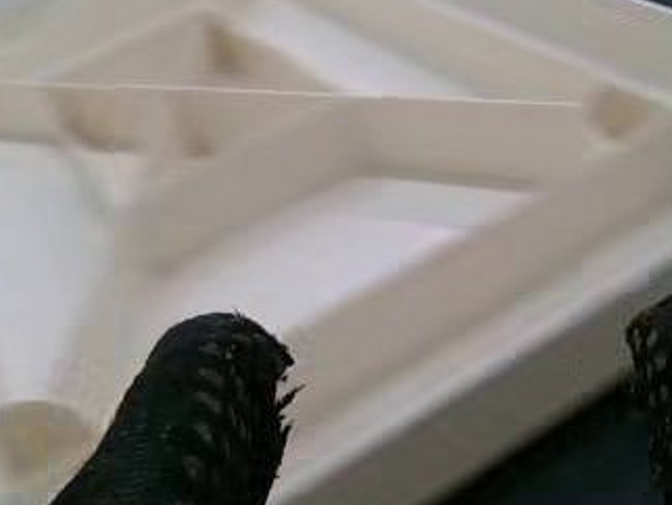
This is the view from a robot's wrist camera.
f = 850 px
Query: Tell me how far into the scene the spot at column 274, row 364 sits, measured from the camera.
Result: 9.6 centimetres
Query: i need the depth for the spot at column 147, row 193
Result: 26.9 centimetres
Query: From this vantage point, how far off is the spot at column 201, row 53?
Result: 37.7 centimetres
